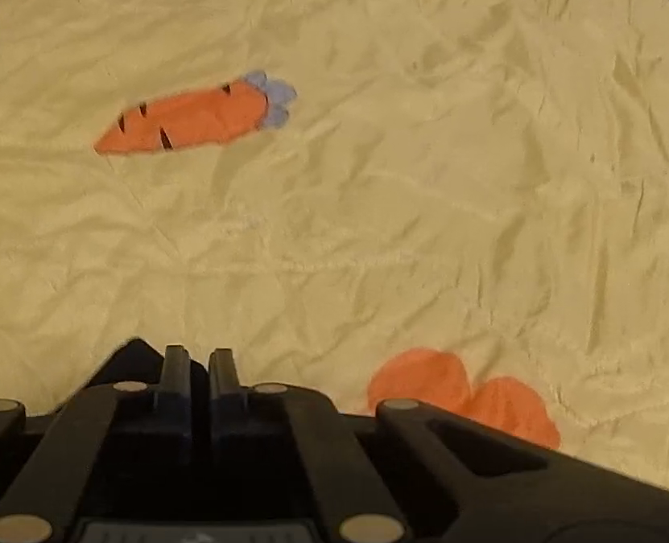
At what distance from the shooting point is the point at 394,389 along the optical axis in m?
0.197

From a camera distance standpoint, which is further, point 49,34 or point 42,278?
point 49,34

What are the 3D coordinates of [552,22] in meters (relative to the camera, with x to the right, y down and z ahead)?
(0.156, -0.163, 0.361)

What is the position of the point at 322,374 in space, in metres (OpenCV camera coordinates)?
(-0.003, 0.034, 0.197)

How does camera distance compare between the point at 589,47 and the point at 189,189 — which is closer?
the point at 189,189

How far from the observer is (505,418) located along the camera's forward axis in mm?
196

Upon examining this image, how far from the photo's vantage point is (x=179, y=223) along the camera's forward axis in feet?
0.730

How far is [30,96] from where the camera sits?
249 millimetres

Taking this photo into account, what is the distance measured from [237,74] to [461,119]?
11.3 centimetres

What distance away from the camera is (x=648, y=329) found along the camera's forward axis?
226mm

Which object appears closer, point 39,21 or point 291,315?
point 291,315

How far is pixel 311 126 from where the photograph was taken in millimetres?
264

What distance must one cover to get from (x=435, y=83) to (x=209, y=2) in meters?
0.139

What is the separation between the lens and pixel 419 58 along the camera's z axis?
0.307 metres

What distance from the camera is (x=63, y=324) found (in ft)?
0.623

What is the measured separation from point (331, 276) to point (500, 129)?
12.7 centimetres

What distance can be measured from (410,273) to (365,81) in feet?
0.377
